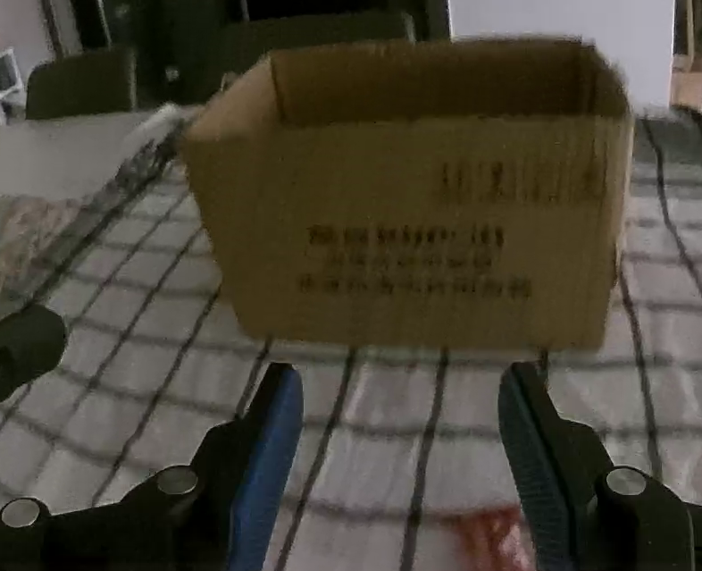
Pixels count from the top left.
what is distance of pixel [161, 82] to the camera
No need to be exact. 1.92m.
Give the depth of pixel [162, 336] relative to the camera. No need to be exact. Estimated at 0.38m.
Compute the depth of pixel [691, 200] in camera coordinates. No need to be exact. I'd say 0.41m.
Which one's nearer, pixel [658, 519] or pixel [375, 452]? Looks like pixel [658, 519].
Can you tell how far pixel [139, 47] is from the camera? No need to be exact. The depth is 1.84m.
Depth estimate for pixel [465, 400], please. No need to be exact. Estimated at 0.30m.
